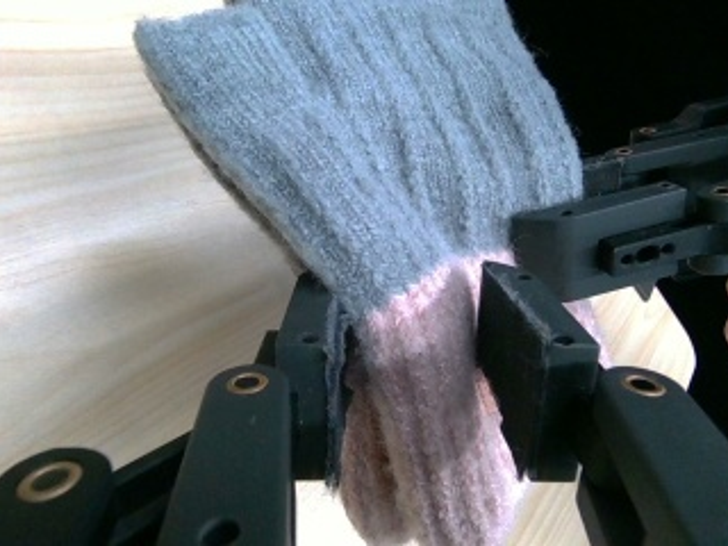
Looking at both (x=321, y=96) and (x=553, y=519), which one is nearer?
(x=321, y=96)

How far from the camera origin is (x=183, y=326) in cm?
18.4

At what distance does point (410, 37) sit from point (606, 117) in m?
0.382

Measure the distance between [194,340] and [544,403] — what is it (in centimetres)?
14.3

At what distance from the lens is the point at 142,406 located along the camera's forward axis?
165 millimetres

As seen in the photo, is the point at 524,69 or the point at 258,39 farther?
the point at 524,69

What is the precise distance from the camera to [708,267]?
0.118m

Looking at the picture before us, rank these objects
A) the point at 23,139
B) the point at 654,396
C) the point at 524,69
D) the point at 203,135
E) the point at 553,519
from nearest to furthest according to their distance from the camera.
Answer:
1. the point at 654,396
2. the point at 203,135
3. the point at 524,69
4. the point at 23,139
5. the point at 553,519

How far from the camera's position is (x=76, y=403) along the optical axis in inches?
6.10

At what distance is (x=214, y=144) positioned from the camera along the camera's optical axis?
8.9 cm

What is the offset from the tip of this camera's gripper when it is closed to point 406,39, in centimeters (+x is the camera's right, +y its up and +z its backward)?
(0.0, 6.7, -1.3)

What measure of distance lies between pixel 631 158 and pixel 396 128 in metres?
0.078

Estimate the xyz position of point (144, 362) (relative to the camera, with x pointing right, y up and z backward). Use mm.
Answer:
(-76, -31, -171)

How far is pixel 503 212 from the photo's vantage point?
11.6 cm

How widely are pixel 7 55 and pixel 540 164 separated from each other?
19.7cm

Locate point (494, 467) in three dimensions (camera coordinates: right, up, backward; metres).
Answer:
(0.026, -0.038, -0.097)

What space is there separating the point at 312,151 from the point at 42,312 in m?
0.120

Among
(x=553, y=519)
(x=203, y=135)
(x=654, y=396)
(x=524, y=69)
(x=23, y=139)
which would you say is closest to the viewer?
(x=654, y=396)

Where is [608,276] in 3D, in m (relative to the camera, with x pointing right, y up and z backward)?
(0.052, -0.001, -0.105)

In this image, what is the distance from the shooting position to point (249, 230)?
0.216 metres

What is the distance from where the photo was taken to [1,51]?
186 millimetres

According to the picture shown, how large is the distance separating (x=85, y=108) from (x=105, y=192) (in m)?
0.038

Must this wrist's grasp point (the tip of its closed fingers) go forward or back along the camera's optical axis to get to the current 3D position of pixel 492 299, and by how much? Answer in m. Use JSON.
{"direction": "back", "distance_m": 0.021}

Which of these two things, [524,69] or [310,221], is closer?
[310,221]

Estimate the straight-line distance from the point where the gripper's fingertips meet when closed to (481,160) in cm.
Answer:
3.9

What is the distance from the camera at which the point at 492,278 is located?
0.305 feet

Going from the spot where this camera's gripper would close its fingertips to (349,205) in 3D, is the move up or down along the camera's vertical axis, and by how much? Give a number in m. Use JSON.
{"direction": "up", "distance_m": 0.020}
